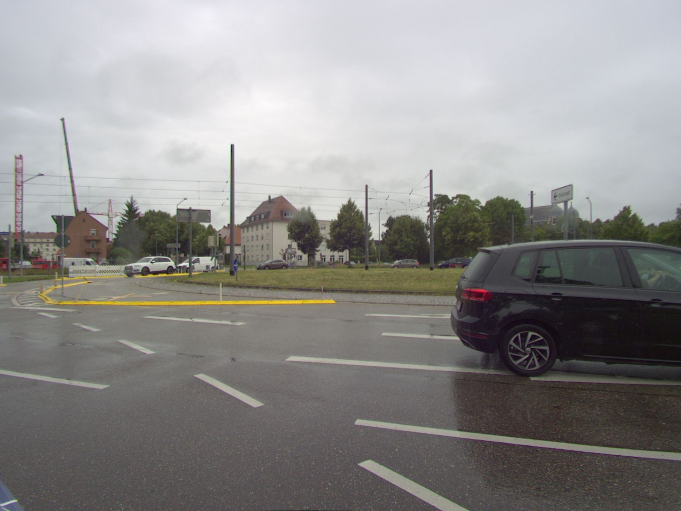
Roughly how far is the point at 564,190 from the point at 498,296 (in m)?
10.4

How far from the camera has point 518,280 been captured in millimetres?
5105

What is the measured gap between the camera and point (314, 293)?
46.4 feet

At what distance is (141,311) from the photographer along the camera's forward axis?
10.9 m

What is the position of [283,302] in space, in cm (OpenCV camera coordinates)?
(-163, 129, 1199)

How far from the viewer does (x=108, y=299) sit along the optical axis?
45.7ft

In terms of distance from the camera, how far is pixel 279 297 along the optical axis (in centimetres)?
1332

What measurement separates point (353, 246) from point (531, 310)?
7295 cm

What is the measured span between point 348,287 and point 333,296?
5.96ft

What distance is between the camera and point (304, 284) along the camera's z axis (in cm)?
1619

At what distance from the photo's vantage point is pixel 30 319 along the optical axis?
973cm

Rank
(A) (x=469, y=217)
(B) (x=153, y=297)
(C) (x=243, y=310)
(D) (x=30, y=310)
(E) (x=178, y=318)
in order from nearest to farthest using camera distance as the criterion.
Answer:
(E) (x=178, y=318), (C) (x=243, y=310), (D) (x=30, y=310), (B) (x=153, y=297), (A) (x=469, y=217)

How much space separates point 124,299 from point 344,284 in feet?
25.3

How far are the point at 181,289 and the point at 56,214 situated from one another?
6200 millimetres

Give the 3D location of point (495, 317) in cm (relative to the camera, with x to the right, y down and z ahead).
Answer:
(184, 72, 521)

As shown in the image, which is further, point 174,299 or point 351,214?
point 351,214

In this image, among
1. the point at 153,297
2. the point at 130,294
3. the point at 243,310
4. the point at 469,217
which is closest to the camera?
the point at 243,310

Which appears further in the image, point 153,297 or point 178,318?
point 153,297

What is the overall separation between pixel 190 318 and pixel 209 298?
4713 millimetres

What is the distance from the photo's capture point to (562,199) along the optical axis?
13.9 m

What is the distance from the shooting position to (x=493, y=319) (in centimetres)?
530

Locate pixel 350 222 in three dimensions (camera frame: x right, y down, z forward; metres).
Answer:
(1.72, -5.60, 74.15)

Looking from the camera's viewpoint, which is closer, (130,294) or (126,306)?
(126,306)
